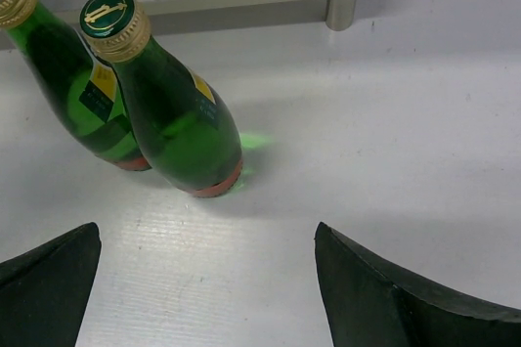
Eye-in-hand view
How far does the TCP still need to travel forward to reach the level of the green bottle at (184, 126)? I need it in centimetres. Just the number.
8.6

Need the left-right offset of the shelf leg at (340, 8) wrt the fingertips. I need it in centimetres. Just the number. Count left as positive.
-10.6

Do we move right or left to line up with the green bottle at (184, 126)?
left

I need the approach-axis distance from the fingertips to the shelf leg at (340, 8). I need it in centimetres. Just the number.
24.4

